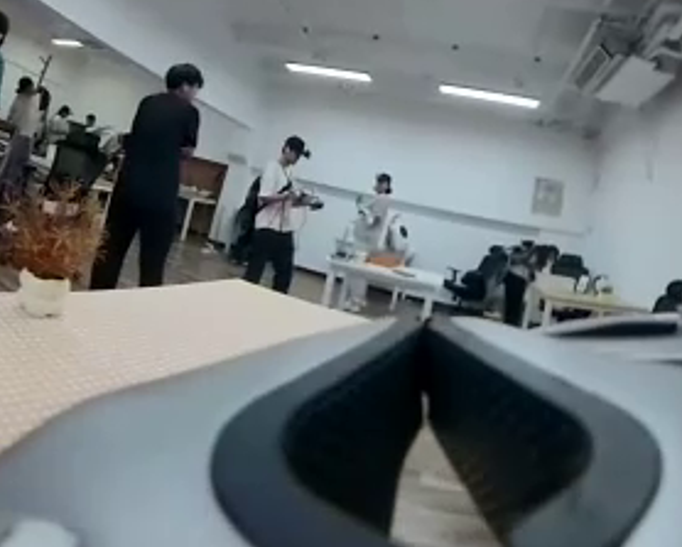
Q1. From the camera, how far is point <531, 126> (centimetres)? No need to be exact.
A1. 467

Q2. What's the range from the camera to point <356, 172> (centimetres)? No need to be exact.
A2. 539

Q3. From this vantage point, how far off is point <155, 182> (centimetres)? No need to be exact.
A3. 225

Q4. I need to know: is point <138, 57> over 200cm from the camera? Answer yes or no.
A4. yes

